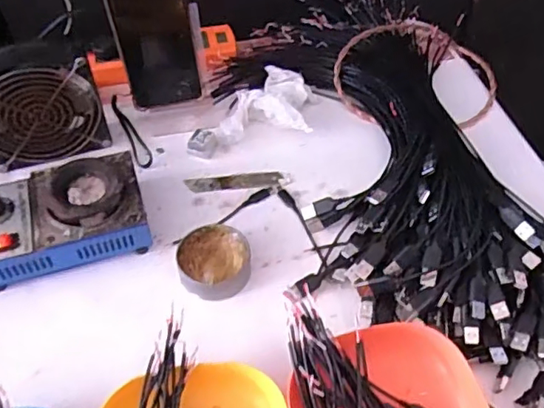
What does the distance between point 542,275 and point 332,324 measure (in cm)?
18.0

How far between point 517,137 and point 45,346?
1.710ft

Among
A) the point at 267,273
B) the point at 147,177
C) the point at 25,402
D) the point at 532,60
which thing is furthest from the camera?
the point at 532,60

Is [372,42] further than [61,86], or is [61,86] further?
[372,42]

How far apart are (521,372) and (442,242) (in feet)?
0.387

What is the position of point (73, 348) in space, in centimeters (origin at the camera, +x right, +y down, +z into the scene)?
(-16.3, 11.9, 46.2)

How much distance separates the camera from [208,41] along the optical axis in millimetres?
682

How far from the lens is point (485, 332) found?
0.446m

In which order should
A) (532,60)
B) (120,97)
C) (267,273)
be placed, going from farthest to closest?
(532,60)
(120,97)
(267,273)

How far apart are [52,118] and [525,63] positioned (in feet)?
2.325

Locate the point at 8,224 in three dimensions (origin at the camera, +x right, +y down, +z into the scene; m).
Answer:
(-0.232, 0.018, 0.497)

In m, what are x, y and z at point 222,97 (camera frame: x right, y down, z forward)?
(-0.056, -0.122, 0.641)

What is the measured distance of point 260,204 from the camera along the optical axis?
559mm

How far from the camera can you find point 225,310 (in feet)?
1.590

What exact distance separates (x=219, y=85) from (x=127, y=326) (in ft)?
1.018

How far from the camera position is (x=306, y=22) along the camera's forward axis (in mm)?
725

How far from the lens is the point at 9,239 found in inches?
19.13

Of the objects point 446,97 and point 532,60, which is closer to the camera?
point 446,97

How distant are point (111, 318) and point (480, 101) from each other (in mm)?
466

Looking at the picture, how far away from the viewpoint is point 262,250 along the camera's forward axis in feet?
1.727

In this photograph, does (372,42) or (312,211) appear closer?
(312,211)

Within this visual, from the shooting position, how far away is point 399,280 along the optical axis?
17.88 inches

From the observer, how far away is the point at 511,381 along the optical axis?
43.0cm
